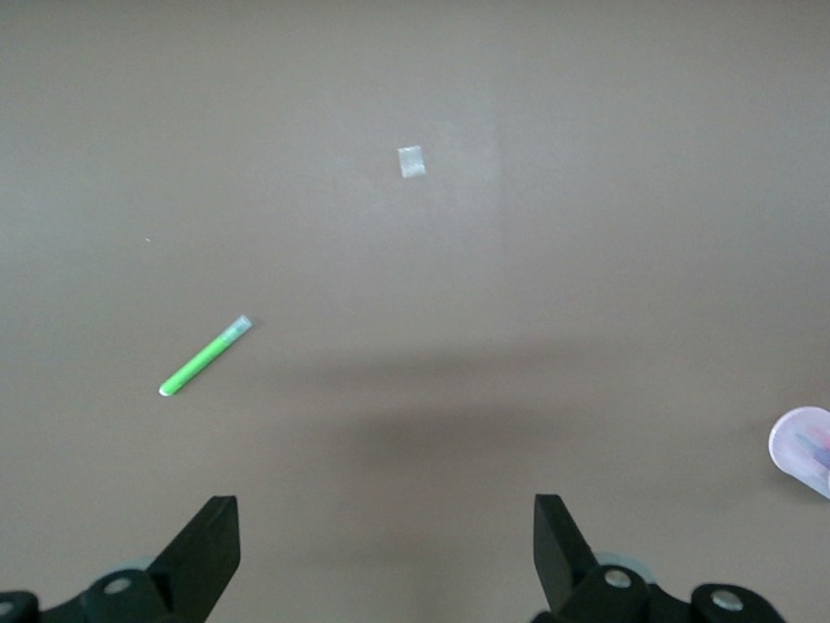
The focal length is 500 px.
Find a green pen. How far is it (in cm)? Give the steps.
Pixel: (235, 331)
Opposite edges: (161, 395), (248, 319)
Span in the image = √((248 − 161)² + (395 − 319)²) = 116 px
Real span ≈ 13.4 cm
Distance from the camera = focal length × real span ÷ span in the image = 500 × 13.4 ÷ 116 = 57.8 cm
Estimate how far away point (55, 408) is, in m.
0.58
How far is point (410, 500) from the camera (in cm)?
58.2
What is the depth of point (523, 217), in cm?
53.5
